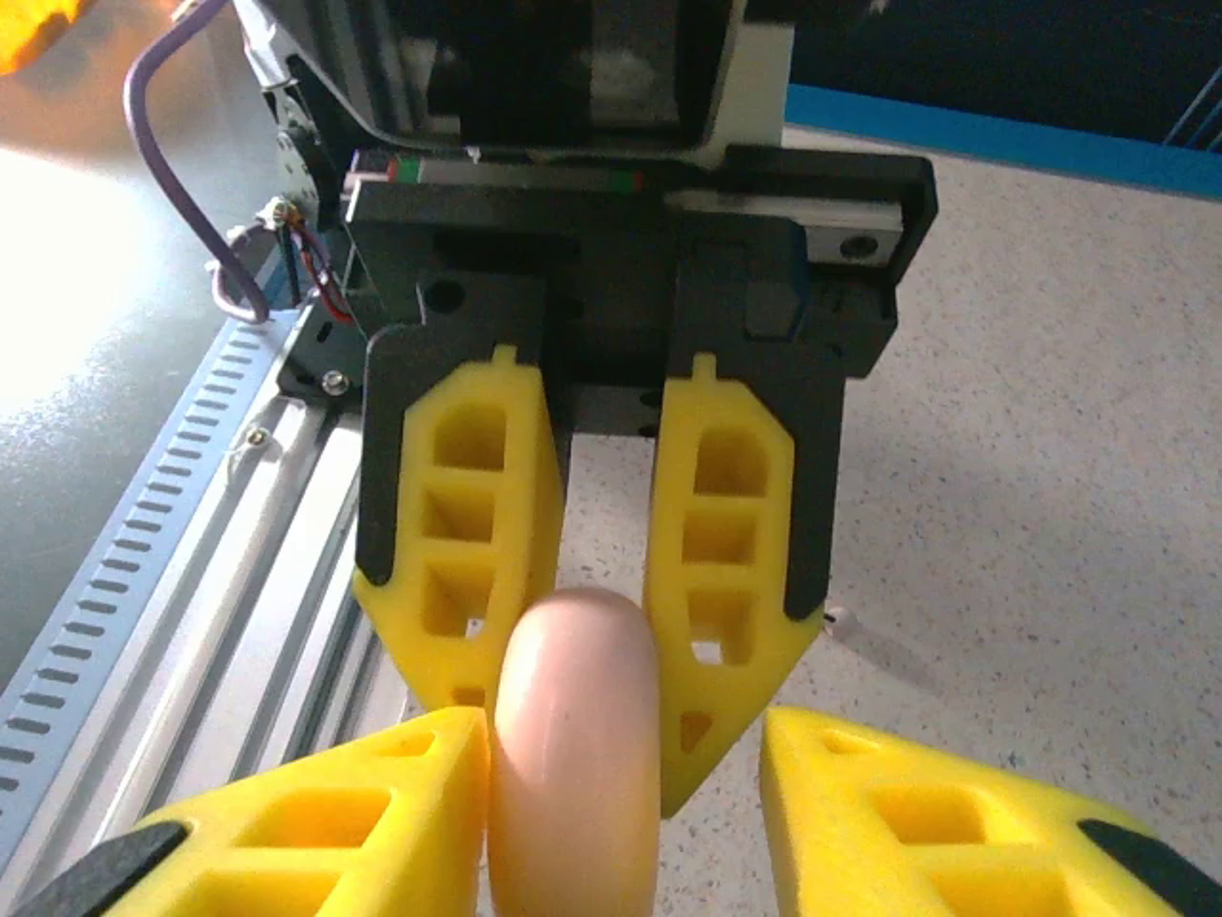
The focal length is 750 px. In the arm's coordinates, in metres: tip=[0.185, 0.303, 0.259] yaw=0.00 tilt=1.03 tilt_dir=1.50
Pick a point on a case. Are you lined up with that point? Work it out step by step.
Case: at (573, 763)
Going straight down, the gripper lands at: (624, 743)
Error right in the picture ≈ -0.006 m
Error up in the picture ≈ -0.004 m
Picture right, in the arm's axes = (cos(yaw), sin(yaw)) = (cos(0.00), sin(0.00)) = (1.000, 0.000)
Picture up, in the arm's axes = (-sin(yaw), cos(yaw)) = (0.000, 1.000)
Move = error right × picture right + error up × picture up = -0.006 × (1.000, 0.000) + (-0.004) × (0.000, 1.000) = (-0.006, -0.004) m
Goal = tip + move = (0.185, 0.303) + (-0.006, -0.004) = (0.179, 0.299) m
Length of the move = √((-0.006)² + (-0.004)²) = 0.007 m
Lined up (within 0.02 m)? 0.007 < 0.02, so yes
